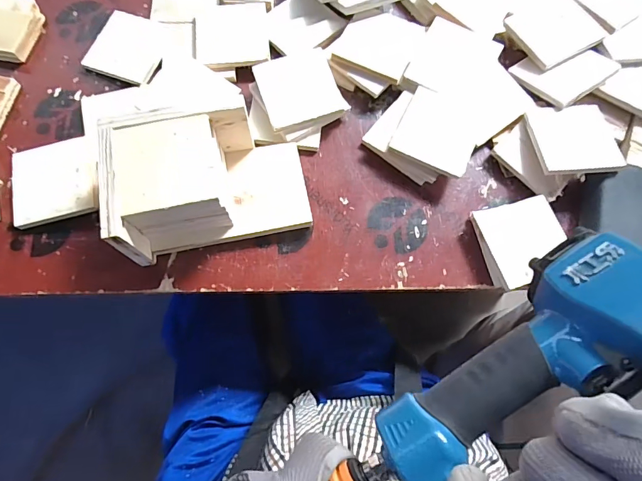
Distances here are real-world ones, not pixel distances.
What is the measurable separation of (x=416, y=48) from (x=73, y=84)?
16.88 inches

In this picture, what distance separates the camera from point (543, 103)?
0.501 metres

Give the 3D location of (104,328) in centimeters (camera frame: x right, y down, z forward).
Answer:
(-62.9, 25.6, 118.2)

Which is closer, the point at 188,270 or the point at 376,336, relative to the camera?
the point at 188,270

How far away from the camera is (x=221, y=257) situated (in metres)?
0.448

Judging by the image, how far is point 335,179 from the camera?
48.4 centimetres

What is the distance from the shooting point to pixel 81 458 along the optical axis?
92.4 centimetres

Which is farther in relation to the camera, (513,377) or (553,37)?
(553,37)

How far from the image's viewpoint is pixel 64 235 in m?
0.451

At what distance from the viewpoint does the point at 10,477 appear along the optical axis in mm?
1008

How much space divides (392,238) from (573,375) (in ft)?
0.918

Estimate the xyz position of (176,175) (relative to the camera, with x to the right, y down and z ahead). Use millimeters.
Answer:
(-145, -65, 407)

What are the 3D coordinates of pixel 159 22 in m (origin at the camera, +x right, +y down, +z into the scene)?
(-0.205, -0.276, 0.516)

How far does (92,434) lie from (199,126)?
88.1 cm

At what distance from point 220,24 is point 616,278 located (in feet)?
1.681

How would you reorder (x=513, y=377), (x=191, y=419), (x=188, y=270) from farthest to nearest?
(x=191, y=419) → (x=188, y=270) → (x=513, y=377)

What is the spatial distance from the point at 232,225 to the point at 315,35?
267 mm

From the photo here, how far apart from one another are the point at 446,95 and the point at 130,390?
978 millimetres

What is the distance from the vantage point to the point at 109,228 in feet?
1.179

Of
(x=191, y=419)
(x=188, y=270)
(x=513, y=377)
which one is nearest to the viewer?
(x=513, y=377)

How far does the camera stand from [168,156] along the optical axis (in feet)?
1.287

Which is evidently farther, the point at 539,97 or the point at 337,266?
the point at 539,97

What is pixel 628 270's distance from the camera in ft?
0.659
